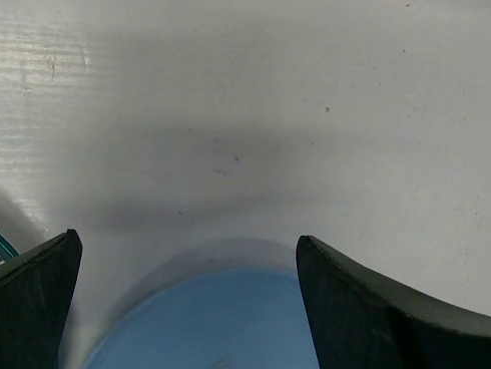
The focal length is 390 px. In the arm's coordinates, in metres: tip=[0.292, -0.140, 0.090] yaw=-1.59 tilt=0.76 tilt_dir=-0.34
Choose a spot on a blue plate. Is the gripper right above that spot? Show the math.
Blue plate: pixel (214, 357)
Spot straight below the gripper: (153, 202)
Error right in the image ≈ 0.038 m
Error up in the image ≈ -0.104 m
Image right, in the arm's axes = (cos(yaw), sin(yaw)) = (cos(-1.59), sin(-1.59)) = (-0.019, -1.000)
Image up, in the arm's axes = (-sin(yaw), cos(yaw)) = (1.000, -0.019)
Move = error right · image right + error up · image up = 0.038 · (-0.019, -1.000) + (-0.104) · (1.000, -0.019) = (-0.105, -0.036) m
New position = tip + move = (0.292, -0.140) + (-0.105, -0.036) = (0.187, -0.176) m
Distance to move = √((-0.105)² + (-0.036)²) = 0.111 m
Lined up (within 0.02 m)? 0.111 ≥ 0.02, so no
